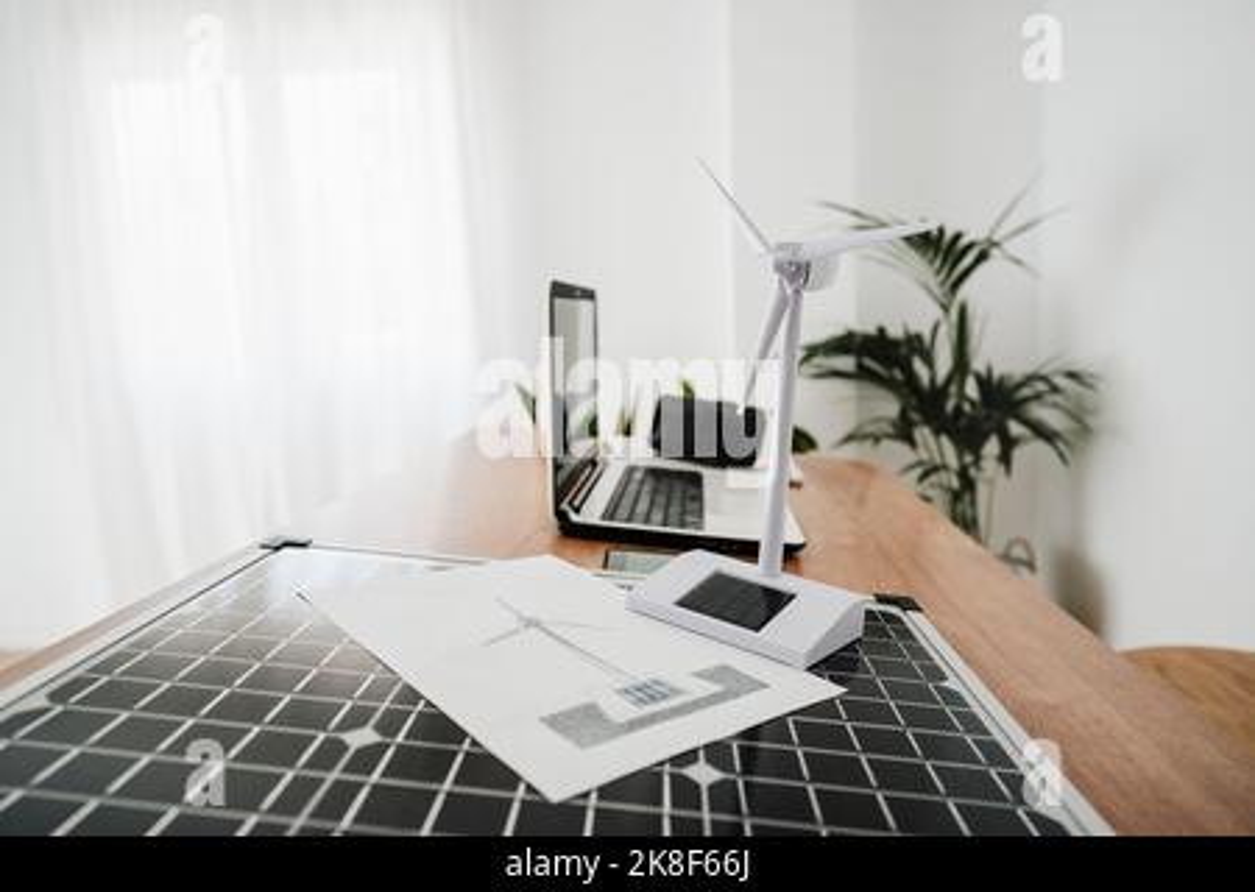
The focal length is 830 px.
Q: whats closer to the camera the laptop keyboard or the surface at (1183,54)
A: laptop keyboard
Q: Is the wind turbine model less than 1 metre out from the lens? (yes/no)
A: Yes
Q: Is the surface at (960,405) out past 2 metres from the camera? (yes/no)
A: No
Q: How much is the distance from the wind turbine model at pixel (729,581) to the potted plant at pixel (955,377)? Use metres. Leave out the unit.
A: 1.10
Q: Taking depth into account, what's the distance between the surface at (1183,54) and the laptop keyboard at pixel (656,500)? Use metres. Leave out the unit.
A: 1.06
